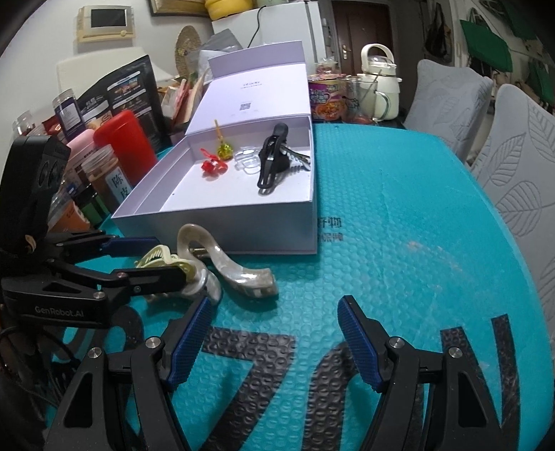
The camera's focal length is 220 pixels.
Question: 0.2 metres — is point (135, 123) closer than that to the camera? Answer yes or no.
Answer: No

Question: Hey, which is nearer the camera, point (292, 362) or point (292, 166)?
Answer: Point (292, 362)

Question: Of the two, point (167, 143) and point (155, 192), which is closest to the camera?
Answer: Point (155, 192)

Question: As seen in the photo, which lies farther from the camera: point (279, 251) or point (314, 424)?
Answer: Point (279, 251)

